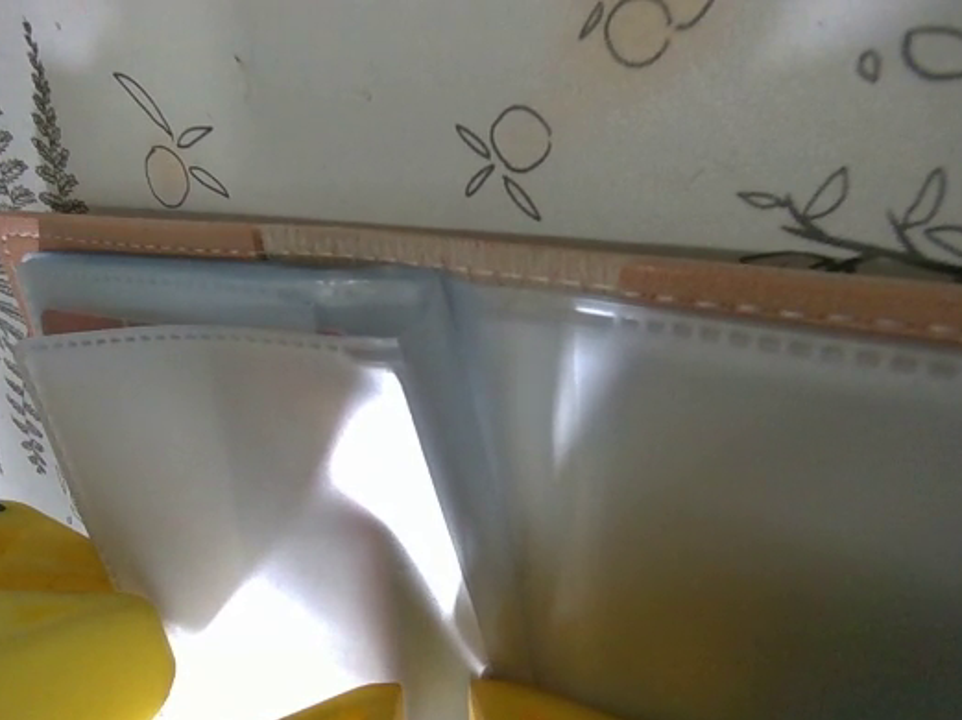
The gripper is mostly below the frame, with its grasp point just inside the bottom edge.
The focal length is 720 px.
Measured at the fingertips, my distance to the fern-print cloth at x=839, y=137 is 77 mm.
